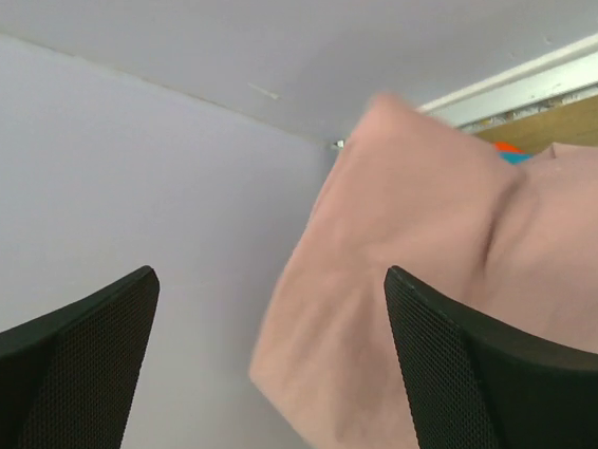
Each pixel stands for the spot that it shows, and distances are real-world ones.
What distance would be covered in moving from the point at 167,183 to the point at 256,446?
22.1cm

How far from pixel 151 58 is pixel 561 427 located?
0.297 metres

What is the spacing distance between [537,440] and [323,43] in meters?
0.255

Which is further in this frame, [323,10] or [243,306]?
[243,306]

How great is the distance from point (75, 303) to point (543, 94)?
305 mm

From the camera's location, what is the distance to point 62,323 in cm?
9.0

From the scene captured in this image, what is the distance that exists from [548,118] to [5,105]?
1.137 feet

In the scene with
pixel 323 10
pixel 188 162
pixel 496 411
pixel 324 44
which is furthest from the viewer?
pixel 188 162

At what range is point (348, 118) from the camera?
0.384 m

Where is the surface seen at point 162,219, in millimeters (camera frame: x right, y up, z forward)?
(-102, 4, 304)

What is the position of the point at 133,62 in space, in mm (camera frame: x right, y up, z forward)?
(-116, 113, 284)

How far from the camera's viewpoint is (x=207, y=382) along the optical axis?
0.311 metres

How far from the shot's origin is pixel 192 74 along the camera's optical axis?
303 mm

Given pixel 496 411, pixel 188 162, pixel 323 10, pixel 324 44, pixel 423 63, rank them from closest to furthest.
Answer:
pixel 496 411 → pixel 323 10 → pixel 324 44 → pixel 423 63 → pixel 188 162

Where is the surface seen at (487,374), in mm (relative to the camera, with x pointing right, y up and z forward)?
(34, -27, 75)

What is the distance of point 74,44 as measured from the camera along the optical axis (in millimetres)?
260

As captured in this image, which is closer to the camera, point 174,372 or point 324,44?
point 324,44

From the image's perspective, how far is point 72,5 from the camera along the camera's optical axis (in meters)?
0.226

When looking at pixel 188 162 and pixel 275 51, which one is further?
pixel 188 162

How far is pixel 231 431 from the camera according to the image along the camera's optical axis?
1.047 feet

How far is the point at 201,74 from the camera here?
0.303m

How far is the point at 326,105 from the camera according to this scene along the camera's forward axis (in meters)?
0.356

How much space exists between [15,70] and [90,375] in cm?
23.8
